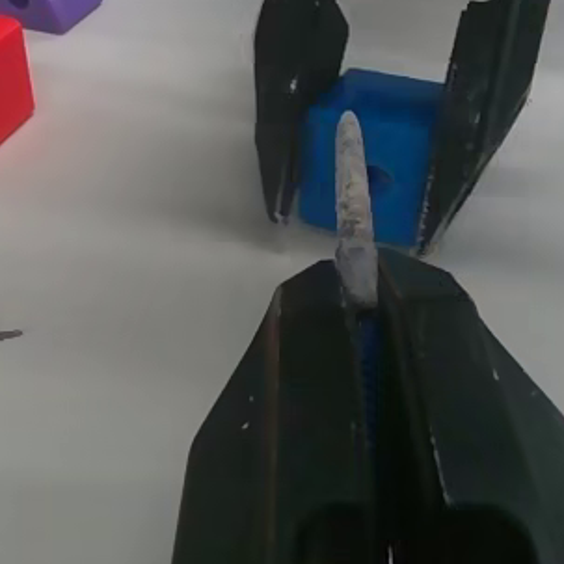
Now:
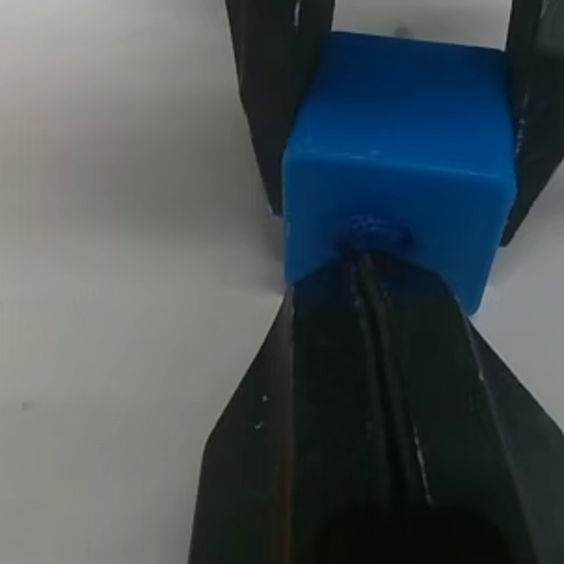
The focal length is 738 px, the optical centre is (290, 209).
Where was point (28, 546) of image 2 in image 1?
[86, 387]
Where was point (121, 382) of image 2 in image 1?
[167, 307]
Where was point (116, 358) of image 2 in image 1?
[166, 292]
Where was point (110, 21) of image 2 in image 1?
[204, 90]
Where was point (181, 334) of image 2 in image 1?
[214, 286]
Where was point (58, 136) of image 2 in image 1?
[153, 156]
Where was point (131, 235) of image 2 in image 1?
[191, 223]
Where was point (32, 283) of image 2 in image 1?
[118, 240]
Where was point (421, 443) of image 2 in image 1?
on the gripper
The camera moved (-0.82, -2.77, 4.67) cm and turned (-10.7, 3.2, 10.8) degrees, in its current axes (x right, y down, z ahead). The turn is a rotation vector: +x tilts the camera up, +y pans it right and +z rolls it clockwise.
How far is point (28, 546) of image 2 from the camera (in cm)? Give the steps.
In image 1: (86, 387)
Lens distortion: small
Corrected for the turn = (86, 387) rotated by (10.7, -3.2, -10.8) degrees = (72, 286)
Parallax in y = 286 - 546 = -260 px
Pixels from centre = 286 - 209 = 77 px
Depth = (focal length × move down - pixels from centre × move ahead) / parallax = (738 × (-2.77) - 77 × 4.67) / (-260) = (-2044.26 - 359.59) / (-260) = -2403.85 / (-260) = 9.2 cm
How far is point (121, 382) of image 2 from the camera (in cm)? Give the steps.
In image 1: (167, 307)
Lens distortion: small
Corrected for the turn = (167, 307) rotated by (10.7, -3.2, -10.8) degrees = (133, 195)
Parallax in y = 195 - 382 = -187 px
Pixels from centre = 195 - 209 = -14 px
Depth = (focal length × move down - pixels from centre × move ahead) / parallax = (738 × (-2.77) - (-14) × 4.67) / (-187) = (-2044.26 - (-65.38)) / (-187) = -1978.88 / (-187) = 10.6 cm
